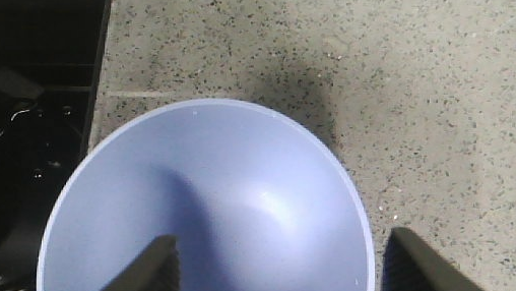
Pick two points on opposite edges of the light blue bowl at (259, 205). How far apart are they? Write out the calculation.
Actual span ≈ 14.7 cm
Opposite edges: (43, 243), (372, 243)
Span in the image = 372 − 43 = 329 px
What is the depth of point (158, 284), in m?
0.095
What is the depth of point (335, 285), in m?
0.236
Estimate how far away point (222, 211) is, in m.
0.285
